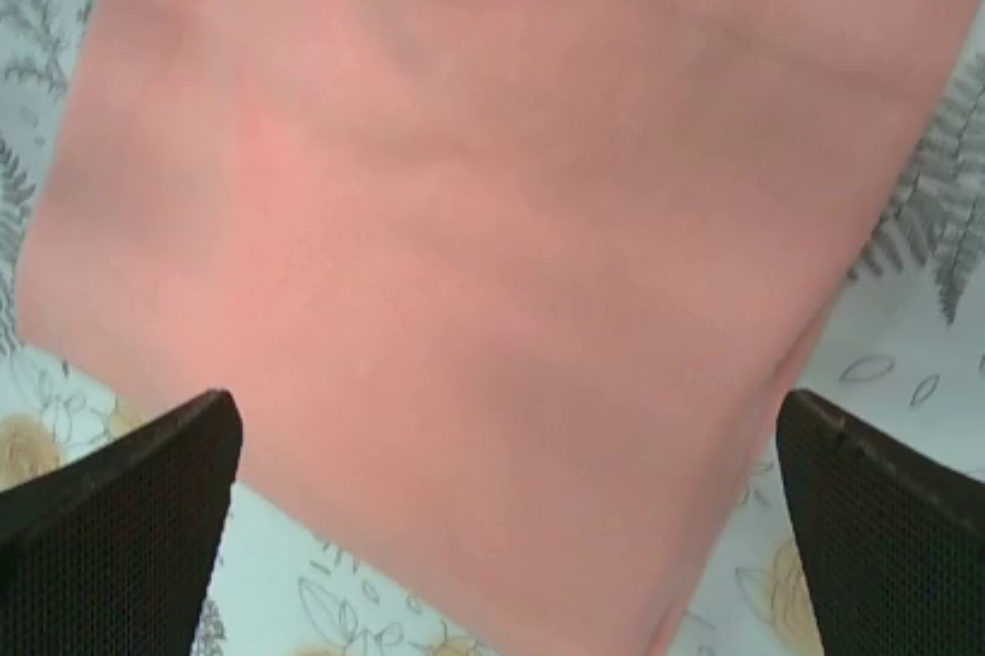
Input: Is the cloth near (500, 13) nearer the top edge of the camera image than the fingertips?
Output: yes
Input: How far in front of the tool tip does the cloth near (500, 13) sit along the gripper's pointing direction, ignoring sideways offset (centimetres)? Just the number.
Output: 12.9
